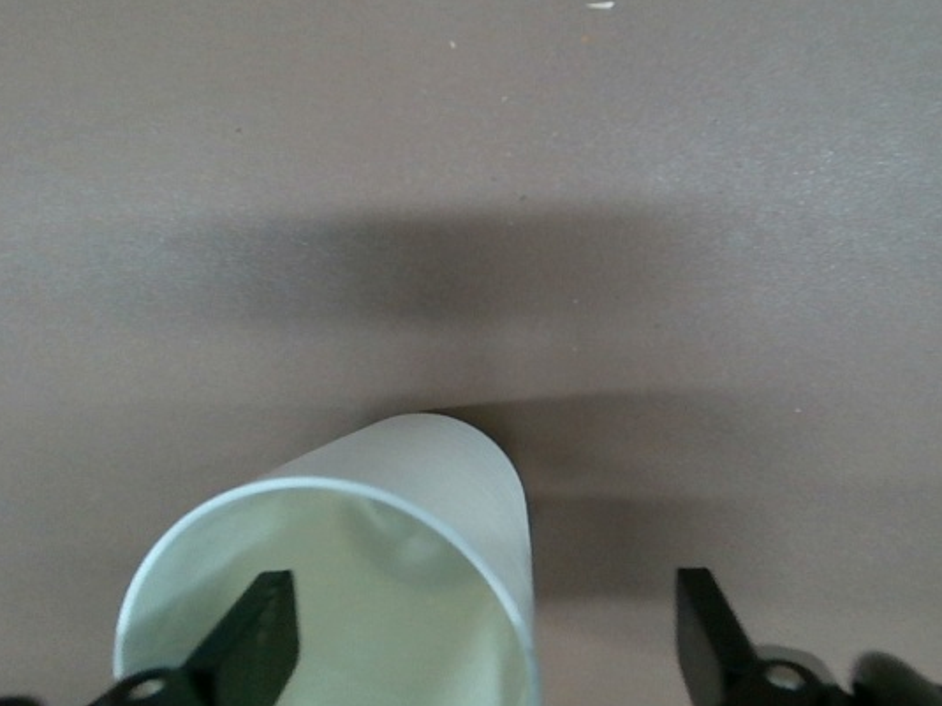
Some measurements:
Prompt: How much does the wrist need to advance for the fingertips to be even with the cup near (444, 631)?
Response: 1.2 centimeters

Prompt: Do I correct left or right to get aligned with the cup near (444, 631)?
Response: Left

